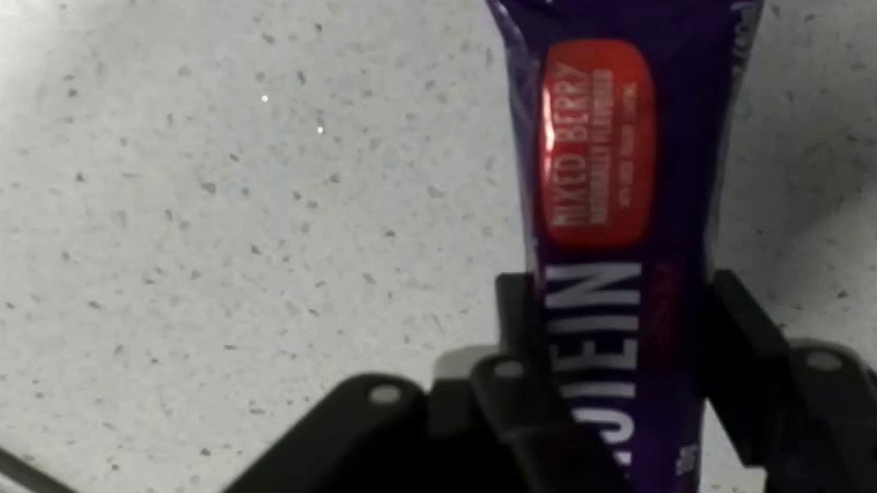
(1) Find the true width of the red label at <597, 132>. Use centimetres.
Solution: About 1.9 centimetres, judging by the image.
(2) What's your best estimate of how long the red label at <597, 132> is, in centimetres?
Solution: Approximately 3.5 centimetres.
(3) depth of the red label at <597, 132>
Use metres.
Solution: I'd say 0.136 metres.
